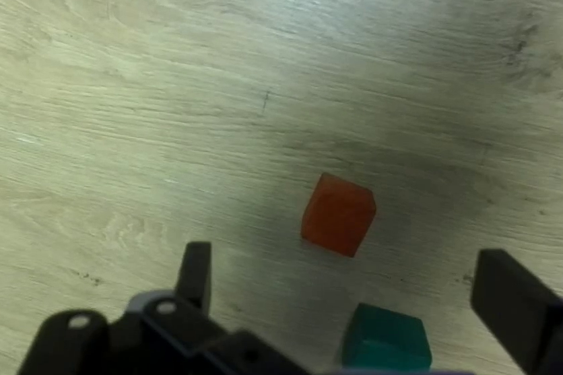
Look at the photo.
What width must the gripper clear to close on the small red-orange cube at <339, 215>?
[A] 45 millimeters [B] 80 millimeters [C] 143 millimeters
A
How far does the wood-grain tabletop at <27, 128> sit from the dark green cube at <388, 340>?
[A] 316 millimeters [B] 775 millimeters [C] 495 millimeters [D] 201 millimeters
A
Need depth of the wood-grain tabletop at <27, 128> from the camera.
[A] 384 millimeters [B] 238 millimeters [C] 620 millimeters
A
